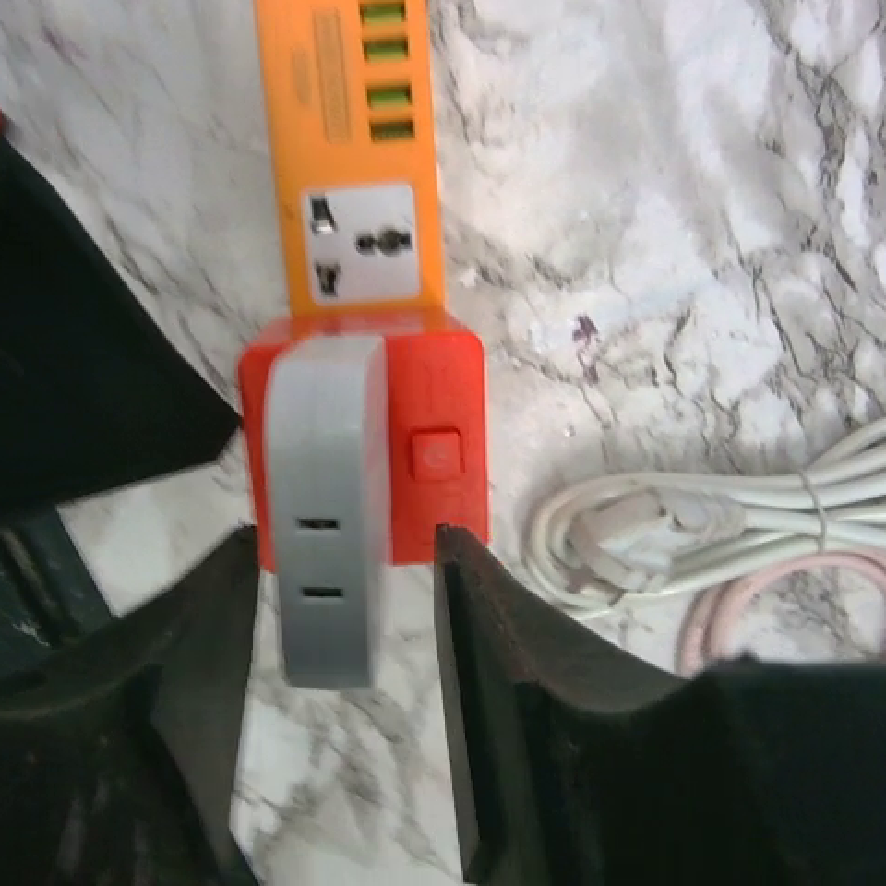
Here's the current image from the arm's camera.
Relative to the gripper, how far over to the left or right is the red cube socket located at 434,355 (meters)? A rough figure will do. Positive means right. 0.02
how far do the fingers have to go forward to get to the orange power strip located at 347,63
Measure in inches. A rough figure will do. 5
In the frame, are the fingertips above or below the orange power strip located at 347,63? below
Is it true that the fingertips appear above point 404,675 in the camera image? yes
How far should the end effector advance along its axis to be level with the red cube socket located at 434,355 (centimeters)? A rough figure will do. 4
